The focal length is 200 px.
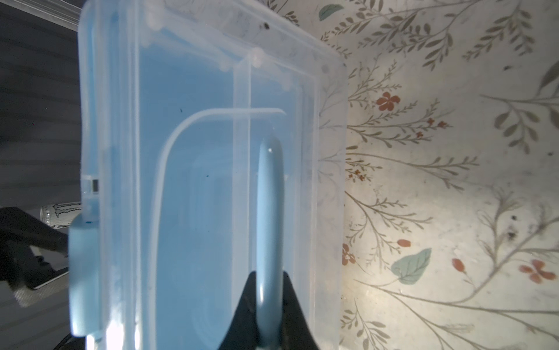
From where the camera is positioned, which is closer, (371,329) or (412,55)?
(412,55)

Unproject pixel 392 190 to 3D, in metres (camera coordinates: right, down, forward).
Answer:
(0.096, 0.014, 0.154)

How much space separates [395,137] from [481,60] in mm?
61

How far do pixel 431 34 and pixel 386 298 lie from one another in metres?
0.19

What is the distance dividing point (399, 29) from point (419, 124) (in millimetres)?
70

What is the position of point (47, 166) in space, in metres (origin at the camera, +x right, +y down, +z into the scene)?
(-0.623, -0.012, 0.549)

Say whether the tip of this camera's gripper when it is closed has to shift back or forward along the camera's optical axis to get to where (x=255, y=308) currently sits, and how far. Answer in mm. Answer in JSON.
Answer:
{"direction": "back", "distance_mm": 25}

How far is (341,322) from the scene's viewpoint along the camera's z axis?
18.0 cm

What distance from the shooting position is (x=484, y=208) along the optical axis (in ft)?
0.41

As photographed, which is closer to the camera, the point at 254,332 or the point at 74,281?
the point at 254,332

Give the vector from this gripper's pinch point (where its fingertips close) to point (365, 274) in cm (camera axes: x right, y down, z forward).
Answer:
(8.3, 3.3, 7.3)

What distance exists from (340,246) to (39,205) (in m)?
0.78

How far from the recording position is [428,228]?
0.461 feet

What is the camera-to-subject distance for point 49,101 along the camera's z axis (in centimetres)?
55.2

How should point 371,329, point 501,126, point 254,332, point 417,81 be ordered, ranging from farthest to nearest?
point 371,329
point 417,81
point 501,126
point 254,332

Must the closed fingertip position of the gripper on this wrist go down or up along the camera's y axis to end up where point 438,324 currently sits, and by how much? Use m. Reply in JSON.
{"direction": "down", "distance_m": 0.051}

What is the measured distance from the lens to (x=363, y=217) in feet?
0.55

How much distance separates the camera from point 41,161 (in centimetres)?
53.9

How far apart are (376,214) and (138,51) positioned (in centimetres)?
18.1

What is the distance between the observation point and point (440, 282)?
0.14 meters

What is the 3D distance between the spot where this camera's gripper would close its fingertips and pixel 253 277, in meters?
0.01

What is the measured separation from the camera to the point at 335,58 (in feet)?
0.58

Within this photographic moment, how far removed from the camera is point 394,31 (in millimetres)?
150

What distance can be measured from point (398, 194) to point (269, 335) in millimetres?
137

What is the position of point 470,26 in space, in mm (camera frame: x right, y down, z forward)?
(129, -86, 125)

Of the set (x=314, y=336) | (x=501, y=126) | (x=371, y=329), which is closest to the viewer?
(x=501, y=126)

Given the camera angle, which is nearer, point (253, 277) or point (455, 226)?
point (253, 277)
